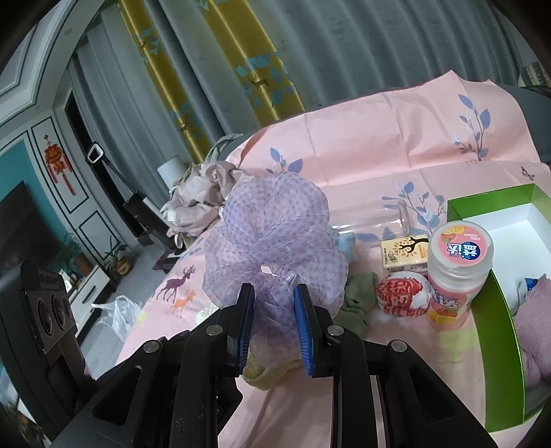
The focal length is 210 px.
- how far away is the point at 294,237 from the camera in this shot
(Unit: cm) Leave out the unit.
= 12.2
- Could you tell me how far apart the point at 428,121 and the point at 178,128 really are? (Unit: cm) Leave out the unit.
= 125.7
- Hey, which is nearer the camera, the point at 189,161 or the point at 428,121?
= point at 428,121
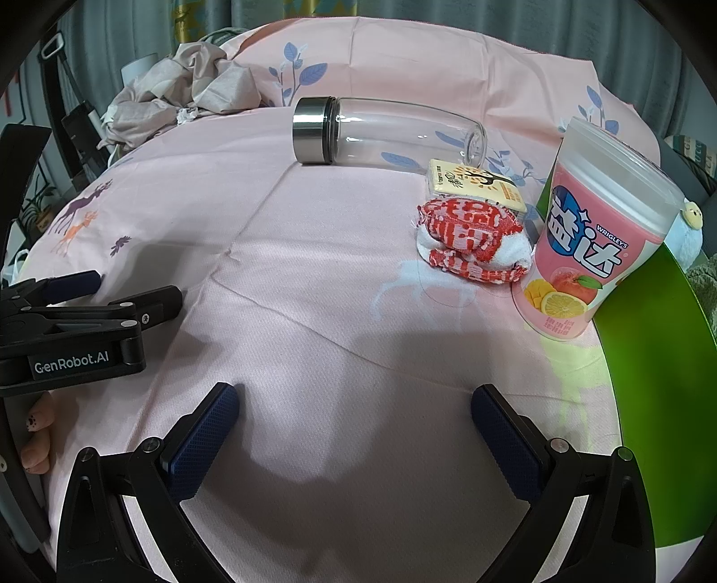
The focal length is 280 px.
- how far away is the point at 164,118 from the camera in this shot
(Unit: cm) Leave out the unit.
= 32.7
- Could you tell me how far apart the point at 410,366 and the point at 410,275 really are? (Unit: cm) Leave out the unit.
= 5.4
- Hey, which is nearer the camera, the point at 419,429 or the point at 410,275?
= point at 419,429
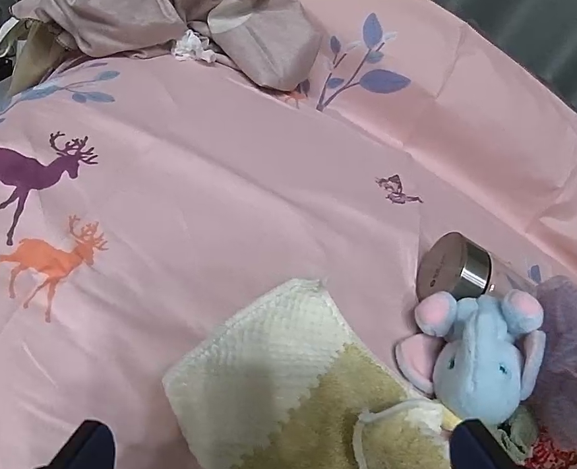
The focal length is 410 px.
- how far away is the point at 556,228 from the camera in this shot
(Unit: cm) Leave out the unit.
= 55.1
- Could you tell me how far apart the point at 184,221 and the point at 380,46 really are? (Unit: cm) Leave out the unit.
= 37.9
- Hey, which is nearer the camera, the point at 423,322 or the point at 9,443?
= point at 9,443
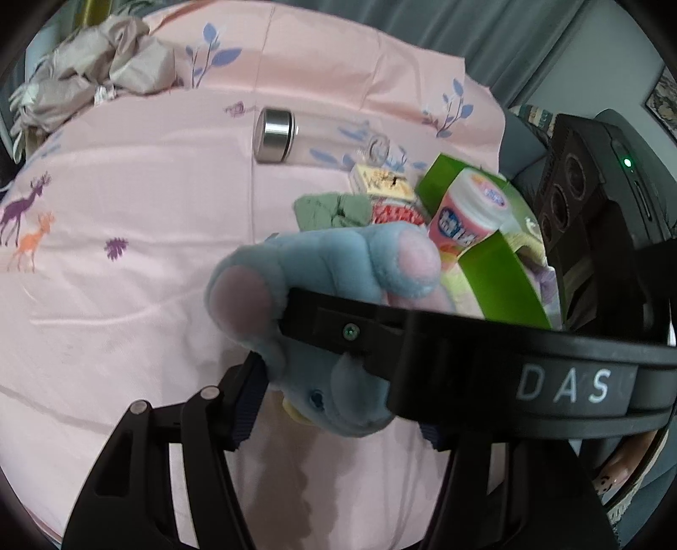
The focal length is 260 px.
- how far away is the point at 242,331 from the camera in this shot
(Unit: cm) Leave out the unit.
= 8.4
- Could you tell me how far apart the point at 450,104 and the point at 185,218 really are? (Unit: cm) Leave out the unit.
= 63.8
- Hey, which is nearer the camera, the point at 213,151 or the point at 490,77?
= point at 213,151
